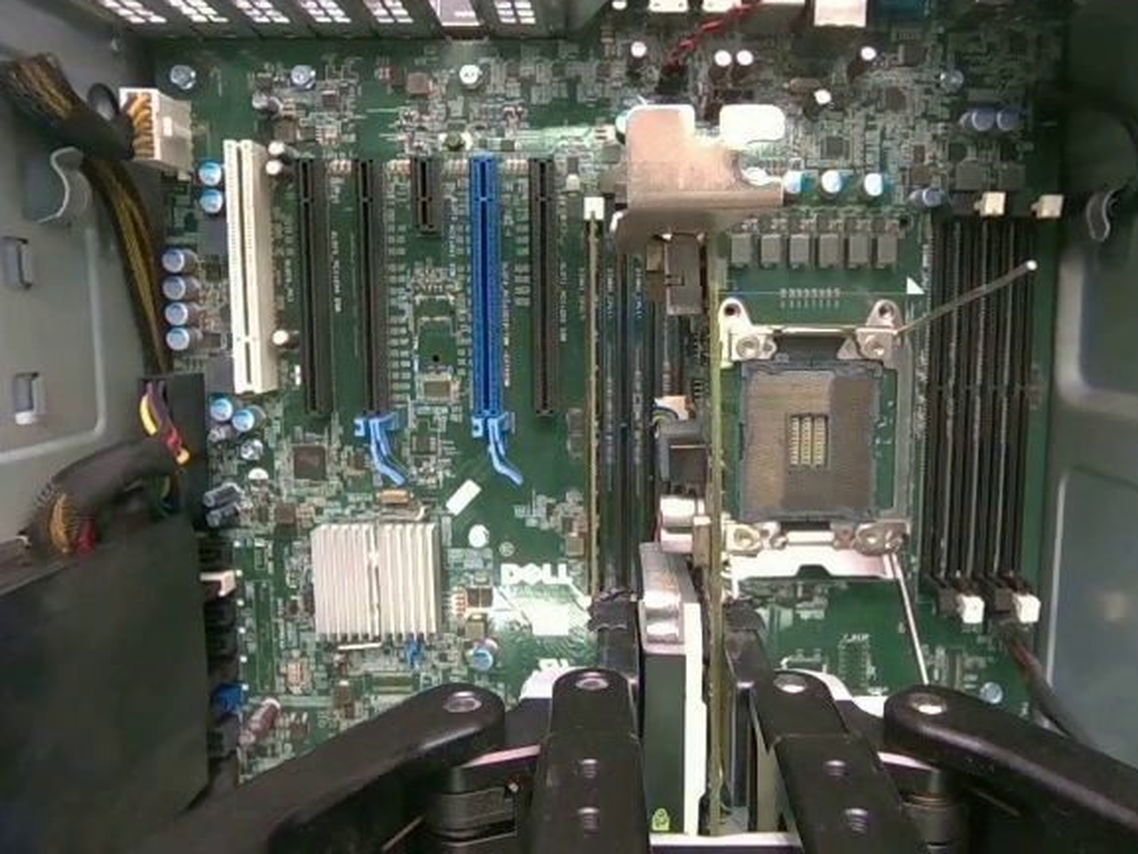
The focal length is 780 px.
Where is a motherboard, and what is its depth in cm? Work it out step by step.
Pixel: (466, 391)
Opposite edges: (212, 409), (1050, 352)
Size in pixels = sqrt((1050 - 212)^2 + (409 - 352)^2) = 840 px
Real size ≈ 30.6 cm
Distance = focal length * real size / size in pixels = 780 * 30.6 / 840 = 28.4 cm
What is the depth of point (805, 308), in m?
0.282
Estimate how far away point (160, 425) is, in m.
0.245
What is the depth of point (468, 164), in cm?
27.4
